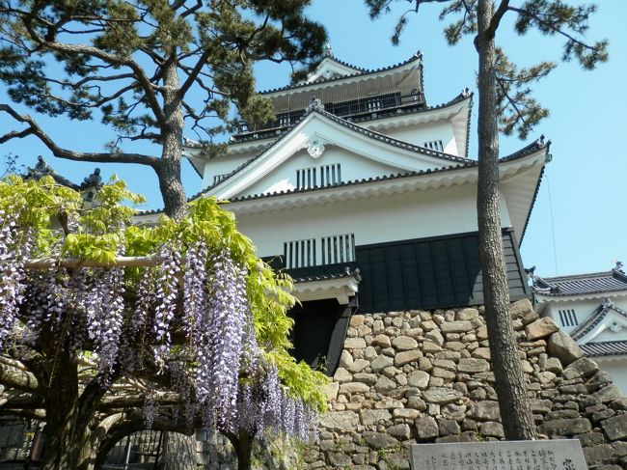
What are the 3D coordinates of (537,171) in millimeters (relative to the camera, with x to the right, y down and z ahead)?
(4135, -1174, 8336)

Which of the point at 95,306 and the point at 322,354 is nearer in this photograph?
the point at 95,306

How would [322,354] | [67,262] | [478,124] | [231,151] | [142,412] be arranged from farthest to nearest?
[231,151] > [322,354] > [478,124] > [142,412] > [67,262]

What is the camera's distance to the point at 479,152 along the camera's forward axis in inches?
249

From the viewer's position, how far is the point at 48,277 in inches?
128

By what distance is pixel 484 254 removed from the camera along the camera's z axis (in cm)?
560

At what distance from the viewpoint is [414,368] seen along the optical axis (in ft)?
25.5

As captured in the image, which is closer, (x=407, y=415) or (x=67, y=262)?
(x=67, y=262)

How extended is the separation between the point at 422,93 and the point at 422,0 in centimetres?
688

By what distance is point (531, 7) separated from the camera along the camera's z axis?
753 cm

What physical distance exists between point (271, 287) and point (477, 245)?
18.8ft

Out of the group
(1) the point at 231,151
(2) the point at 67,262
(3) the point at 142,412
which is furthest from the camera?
(1) the point at 231,151

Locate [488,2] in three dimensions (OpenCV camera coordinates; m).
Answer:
(2.86, -3.80, 7.39)

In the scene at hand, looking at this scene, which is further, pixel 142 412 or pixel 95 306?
pixel 142 412

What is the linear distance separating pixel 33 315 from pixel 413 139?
1216cm

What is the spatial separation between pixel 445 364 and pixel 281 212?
14.6 feet

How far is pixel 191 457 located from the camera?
533 cm

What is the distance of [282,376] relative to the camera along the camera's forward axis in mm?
5223

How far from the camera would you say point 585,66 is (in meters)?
7.61

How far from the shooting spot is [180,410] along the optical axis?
17.0 ft

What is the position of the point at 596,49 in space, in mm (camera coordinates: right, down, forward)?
(4662, -3050, 7445)

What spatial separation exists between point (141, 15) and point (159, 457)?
6326mm

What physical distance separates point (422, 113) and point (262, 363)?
1073cm
